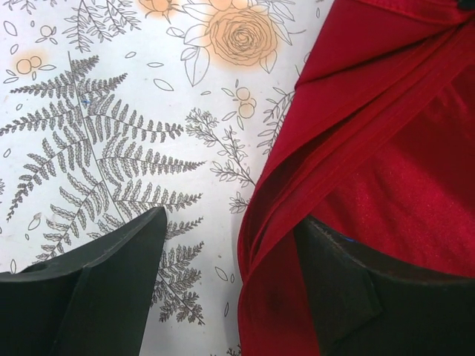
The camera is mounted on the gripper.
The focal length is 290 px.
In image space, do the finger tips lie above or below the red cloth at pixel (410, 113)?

below

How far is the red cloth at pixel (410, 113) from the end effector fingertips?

about 93 millimetres

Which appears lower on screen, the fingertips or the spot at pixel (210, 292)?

the spot at pixel (210, 292)

